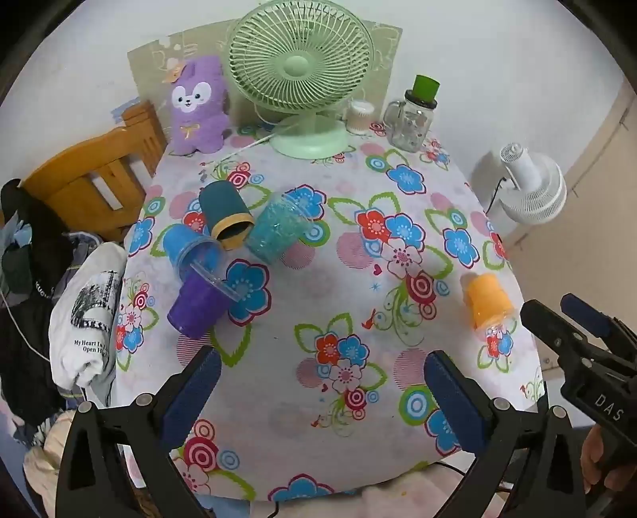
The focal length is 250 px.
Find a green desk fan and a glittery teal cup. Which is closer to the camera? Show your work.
Green desk fan: pixel (275, 71), depth ≈ 24.8 cm
Glittery teal cup: pixel (282, 222), depth ≈ 30.7 cm
Depths: 24.8 < 30.7
Answer: green desk fan
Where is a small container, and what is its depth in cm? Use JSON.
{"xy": [204, 297], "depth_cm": 25.6}
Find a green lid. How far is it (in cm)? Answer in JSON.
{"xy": [425, 87], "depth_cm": 34.8}
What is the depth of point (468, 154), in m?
0.676
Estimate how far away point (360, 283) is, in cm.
34.6
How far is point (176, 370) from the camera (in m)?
0.272
